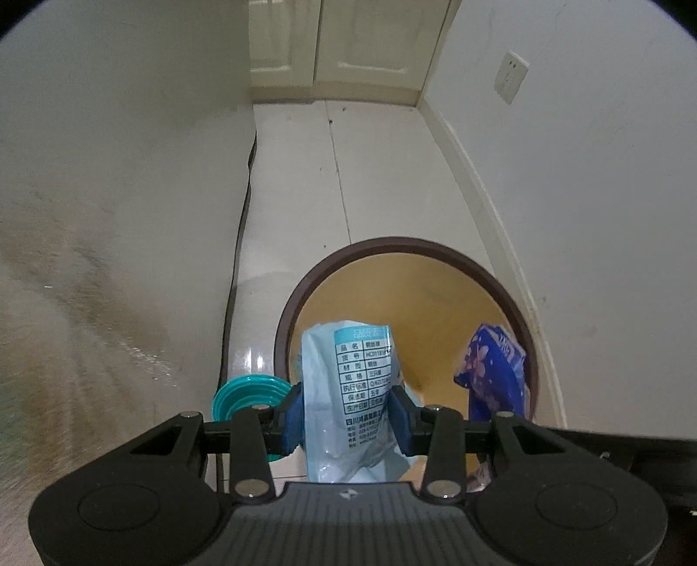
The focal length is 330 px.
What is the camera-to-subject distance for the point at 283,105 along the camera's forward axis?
81.7 centimetres

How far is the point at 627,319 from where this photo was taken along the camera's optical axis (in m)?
0.34

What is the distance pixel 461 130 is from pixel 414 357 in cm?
61.6

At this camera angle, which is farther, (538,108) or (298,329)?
(538,108)

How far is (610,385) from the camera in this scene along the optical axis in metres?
0.36

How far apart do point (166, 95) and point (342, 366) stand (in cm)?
30.0

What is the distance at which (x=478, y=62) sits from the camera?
55.2cm

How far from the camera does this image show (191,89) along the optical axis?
27.3 cm

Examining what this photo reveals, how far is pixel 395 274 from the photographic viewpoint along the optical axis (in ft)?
1.16

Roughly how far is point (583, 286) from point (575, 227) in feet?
0.32

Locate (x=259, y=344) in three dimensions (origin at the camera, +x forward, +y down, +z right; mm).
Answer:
(525, 44, -146)

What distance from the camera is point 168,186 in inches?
10.49

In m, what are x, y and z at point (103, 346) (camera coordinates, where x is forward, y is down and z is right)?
(0.175, 0.019, -0.167)

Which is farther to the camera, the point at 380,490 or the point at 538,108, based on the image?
the point at 538,108

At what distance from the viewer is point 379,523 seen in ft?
0.17

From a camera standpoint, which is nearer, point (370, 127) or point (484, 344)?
point (484, 344)

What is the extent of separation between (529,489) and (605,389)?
1.600 ft

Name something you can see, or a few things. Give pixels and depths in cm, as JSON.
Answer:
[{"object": "round bin", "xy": [301, 301], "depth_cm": 28.5}, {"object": "pale blue packet", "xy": [349, 392], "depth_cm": 12.8}]
